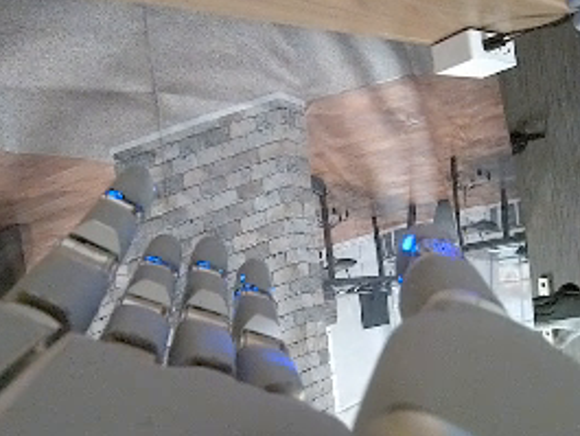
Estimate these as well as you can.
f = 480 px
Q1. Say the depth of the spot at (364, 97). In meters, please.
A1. 0.763 m

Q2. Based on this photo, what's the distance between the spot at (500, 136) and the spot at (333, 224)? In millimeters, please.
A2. 526 mm

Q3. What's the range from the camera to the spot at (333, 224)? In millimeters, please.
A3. 711 mm

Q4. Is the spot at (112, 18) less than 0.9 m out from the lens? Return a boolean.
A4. True

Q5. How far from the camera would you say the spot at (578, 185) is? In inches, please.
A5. 75.8 in

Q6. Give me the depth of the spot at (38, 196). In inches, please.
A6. 17.9 in

